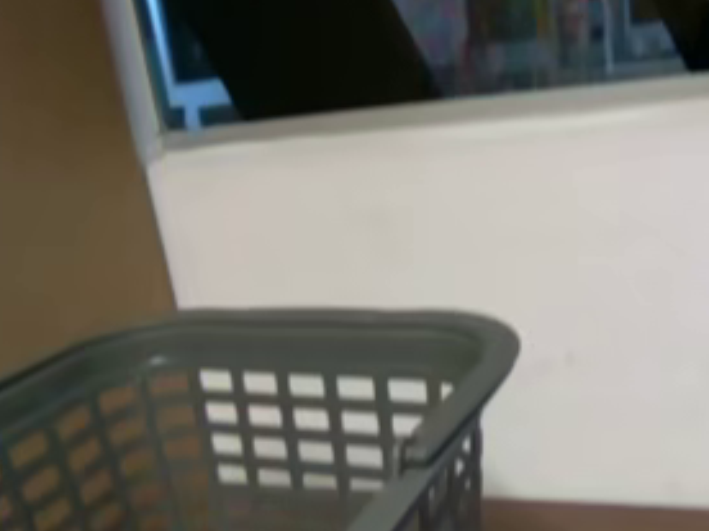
farther from camera: point (247,244) than point (227,493)? Answer yes or no.
yes
Judging from the image, how far is point (26,516) from point (278,486)?
around 15.4 cm
what is distance of point (420,293) to the camera
around 77.8 cm
Estimate the distance from the camera to point (26,516).
around 48.5 cm
Which object lies further away from the lens, point (278,486) or point (101,211)?
point (101,211)
Estimate the camera's range to point (278,142).
around 79.4 cm
